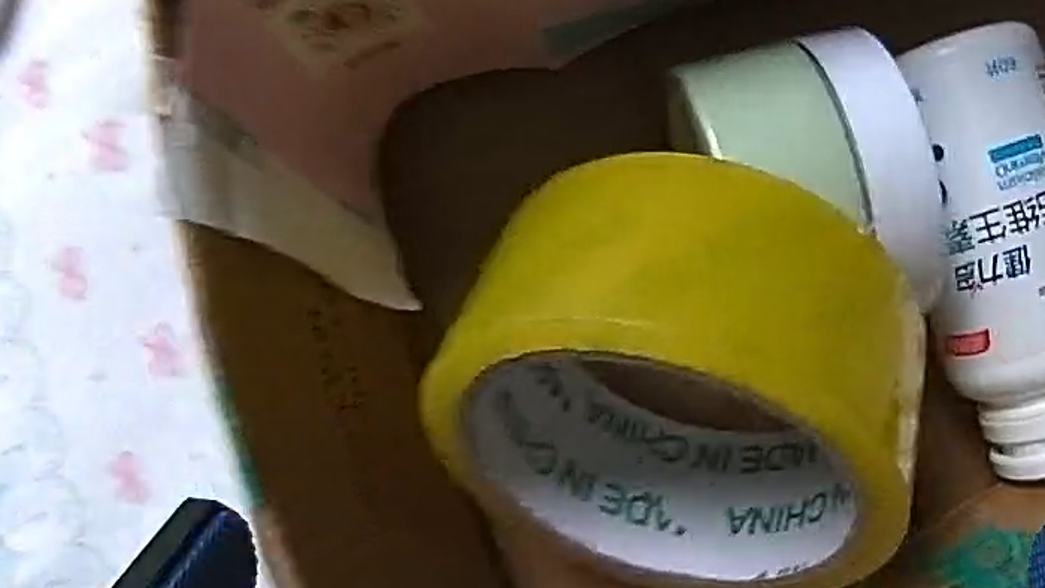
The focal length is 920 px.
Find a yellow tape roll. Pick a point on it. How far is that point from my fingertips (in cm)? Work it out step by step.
Where the fingertips would meet: pixel (646, 489), depth ≈ 13.1 cm
Yellow tape roll: pixel (682, 357), depth ≈ 14.1 cm
Forward = object depth - fingertip depth = 14.1 - 13.1 = 1.0 cm
Right of the fingertips ≈ 0.6 cm
Down from the fingertips ≈ -1.8 cm
Straight-line distance = sqrt(forward^2 + right^2 + down^2) = sqrt(1.0^2 + 0.6^2 + (-1.8)^2) = 2.1 cm
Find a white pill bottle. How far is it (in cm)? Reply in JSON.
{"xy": [1030, 317], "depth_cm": 19.2}
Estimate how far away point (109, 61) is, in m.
0.234
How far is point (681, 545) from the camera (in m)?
0.197
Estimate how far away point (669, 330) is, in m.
0.142
